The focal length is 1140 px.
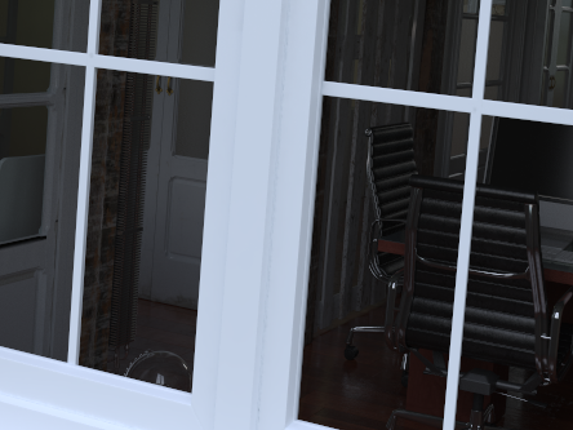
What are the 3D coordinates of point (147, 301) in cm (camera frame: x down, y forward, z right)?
(42, 582, -67)

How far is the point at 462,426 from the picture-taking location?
391 centimetres

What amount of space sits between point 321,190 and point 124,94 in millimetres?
1407

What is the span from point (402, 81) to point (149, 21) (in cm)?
213

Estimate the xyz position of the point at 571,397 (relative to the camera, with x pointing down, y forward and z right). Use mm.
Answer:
(754, 4724, 1175)

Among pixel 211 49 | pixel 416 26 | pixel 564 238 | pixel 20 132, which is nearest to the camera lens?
pixel 20 132

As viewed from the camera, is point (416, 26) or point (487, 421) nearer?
point (487, 421)

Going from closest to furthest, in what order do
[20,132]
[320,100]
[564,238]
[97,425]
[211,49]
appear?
[320,100] < [97,425] < [20,132] < [564,238] < [211,49]

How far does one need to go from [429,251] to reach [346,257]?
1.90 metres

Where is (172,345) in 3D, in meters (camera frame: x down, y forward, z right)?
(0.56, 5.15, -0.49)

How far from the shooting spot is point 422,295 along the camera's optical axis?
148 inches

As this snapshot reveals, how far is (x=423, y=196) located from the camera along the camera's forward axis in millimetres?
3619

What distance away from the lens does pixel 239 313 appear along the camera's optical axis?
1.94m

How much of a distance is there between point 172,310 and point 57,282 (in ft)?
6.11

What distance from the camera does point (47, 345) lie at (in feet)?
12.7

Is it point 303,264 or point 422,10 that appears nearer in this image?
point 303,264

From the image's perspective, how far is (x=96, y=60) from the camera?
2.07 meters

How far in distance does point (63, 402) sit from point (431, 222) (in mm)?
1715

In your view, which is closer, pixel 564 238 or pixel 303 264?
pixel 303 264

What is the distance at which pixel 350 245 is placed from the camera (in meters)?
5.58

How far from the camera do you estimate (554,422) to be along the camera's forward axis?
4.42 m

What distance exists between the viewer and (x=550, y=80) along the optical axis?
8.11 m

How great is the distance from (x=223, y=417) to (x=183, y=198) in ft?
12.3
